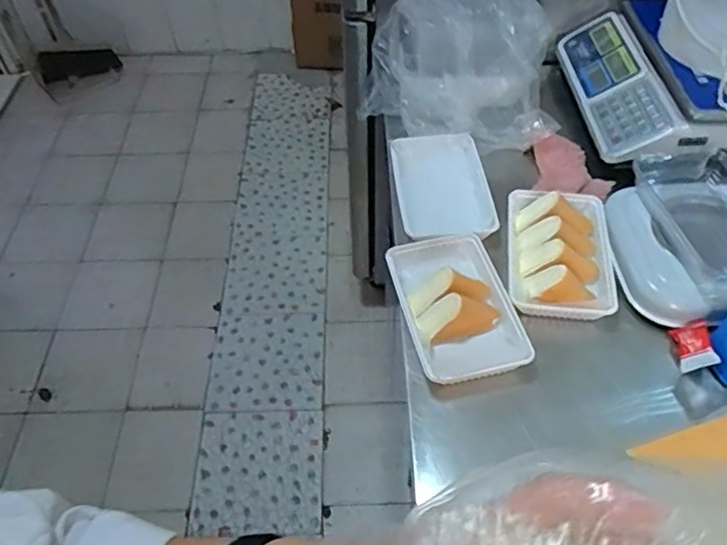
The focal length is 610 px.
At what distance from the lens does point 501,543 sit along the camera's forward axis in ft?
0.75

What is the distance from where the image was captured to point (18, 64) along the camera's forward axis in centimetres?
219.4

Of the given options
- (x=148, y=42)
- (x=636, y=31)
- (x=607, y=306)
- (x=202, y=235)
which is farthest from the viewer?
(x=148, y=42)

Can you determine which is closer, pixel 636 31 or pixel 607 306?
pixel 607 306

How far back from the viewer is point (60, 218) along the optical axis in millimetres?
1872

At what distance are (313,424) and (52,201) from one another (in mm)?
1117

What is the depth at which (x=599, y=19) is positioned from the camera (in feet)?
3.40

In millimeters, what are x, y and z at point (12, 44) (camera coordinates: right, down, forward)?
(-1228, -799, 2136)

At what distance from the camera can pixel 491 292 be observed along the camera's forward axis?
773mm

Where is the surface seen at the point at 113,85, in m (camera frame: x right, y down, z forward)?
(-0.916, -0.687, 2.239)

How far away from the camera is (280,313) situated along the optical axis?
66.03 inches

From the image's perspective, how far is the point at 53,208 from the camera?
1.88 meters

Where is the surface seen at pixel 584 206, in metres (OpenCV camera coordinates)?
(0.309, -0.092, 0.853)

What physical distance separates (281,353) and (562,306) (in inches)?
39.16

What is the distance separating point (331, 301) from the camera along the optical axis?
1.70 m

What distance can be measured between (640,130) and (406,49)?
0.37 m

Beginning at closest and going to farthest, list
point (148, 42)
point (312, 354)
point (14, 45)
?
point (312, 354), point (14, 45), point (148, 42)

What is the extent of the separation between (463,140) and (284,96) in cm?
146.4

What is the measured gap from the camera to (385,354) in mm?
1550

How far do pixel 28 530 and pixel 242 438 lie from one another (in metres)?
1.19

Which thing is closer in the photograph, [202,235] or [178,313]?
[178,313]

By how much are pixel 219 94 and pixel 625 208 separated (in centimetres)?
175.6

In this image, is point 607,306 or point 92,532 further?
point 607,306
